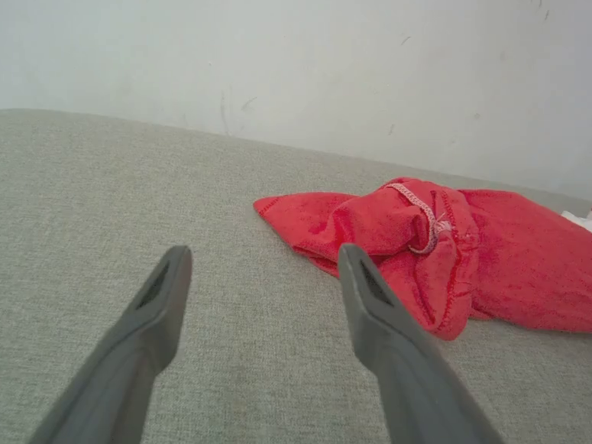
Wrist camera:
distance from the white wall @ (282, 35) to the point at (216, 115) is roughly 15 centimetres
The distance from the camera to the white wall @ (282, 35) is 50 centimetres.
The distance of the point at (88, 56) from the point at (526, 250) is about 56 centimetres.
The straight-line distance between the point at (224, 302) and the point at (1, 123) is 33 centimetres.
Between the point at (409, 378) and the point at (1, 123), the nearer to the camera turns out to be the point at (409, 378).
